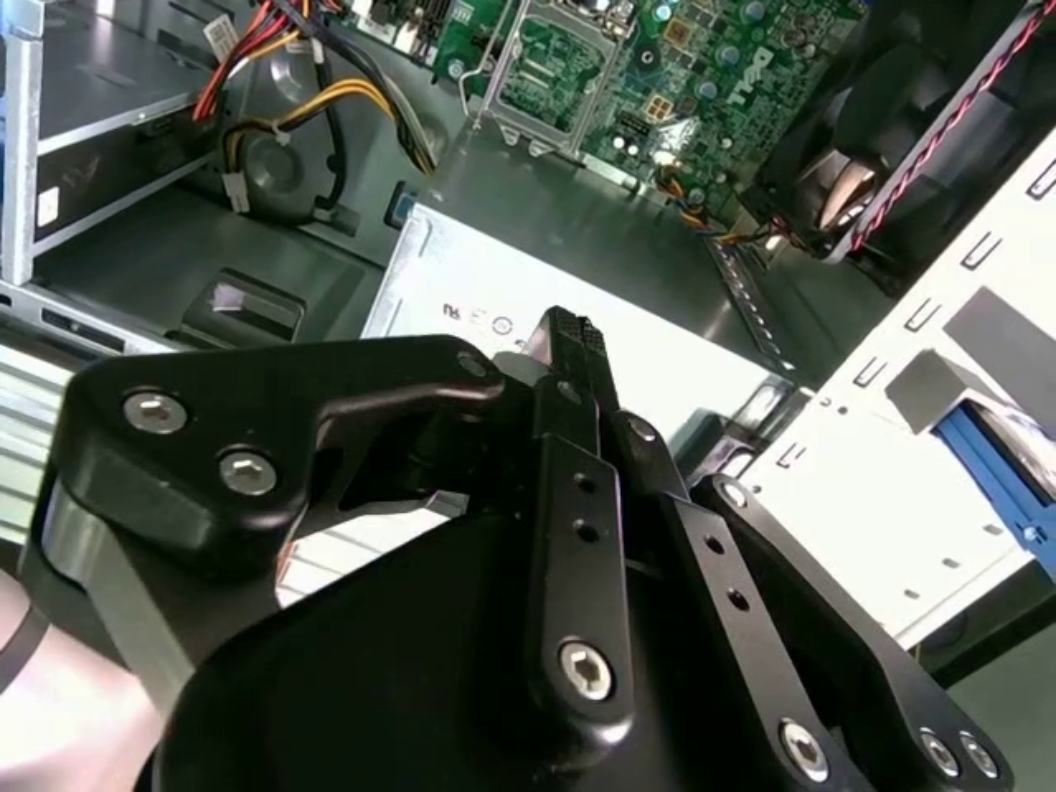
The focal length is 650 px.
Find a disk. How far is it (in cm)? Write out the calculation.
Location: (1007, 479)
Edges: (992, 503), (1032, 472)
Size in pixels = sqrt((1032 - 992)**2 + (503 - 472)**2) = 51 px
Physical size ~ 2.3 cm
Depth = focal length * physical size / size in pixels = 650 * 2.3 / 51 = 29.3 cm
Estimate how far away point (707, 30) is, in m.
0.285
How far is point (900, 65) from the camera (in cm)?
20.4
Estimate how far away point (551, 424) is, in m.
0.110
